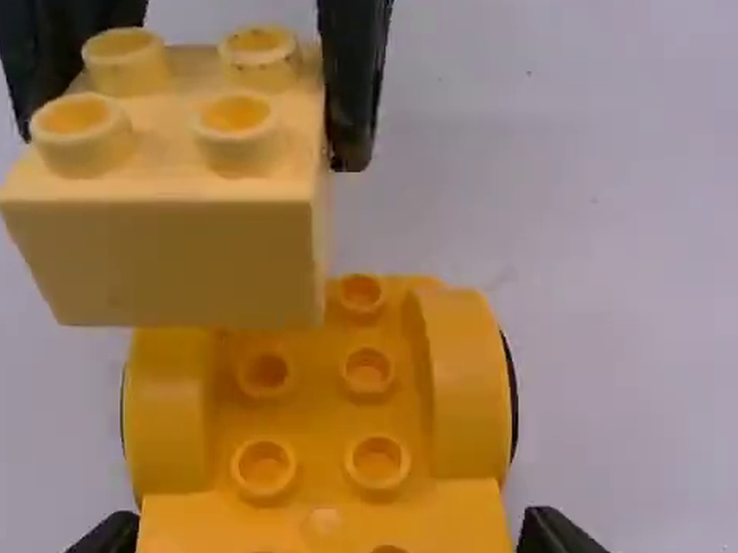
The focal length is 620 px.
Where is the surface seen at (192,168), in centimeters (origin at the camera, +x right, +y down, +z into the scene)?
(-1.8, -1.1, 6.2)

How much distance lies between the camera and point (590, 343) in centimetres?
13.5

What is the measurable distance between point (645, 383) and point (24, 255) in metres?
0.116

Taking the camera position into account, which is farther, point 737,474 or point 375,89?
point 737,474

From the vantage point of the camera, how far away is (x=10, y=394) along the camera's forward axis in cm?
12.0

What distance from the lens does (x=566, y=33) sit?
0.234 metres

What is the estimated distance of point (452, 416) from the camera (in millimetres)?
88

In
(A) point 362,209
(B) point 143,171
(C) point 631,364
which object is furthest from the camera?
(A) point 362,209

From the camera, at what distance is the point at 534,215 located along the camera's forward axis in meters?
0.164

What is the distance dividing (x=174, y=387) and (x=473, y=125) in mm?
136

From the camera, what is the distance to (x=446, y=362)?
9.0 cm

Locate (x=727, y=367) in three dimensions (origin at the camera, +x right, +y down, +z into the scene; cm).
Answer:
(7.5, 1.9, 13.2)

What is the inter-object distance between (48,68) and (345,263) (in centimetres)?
8.5

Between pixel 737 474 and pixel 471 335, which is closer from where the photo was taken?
pixel 471 335

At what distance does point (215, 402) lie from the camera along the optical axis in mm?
91

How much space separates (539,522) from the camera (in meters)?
0.081

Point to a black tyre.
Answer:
[514, 408]

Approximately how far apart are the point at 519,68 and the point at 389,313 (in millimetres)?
142
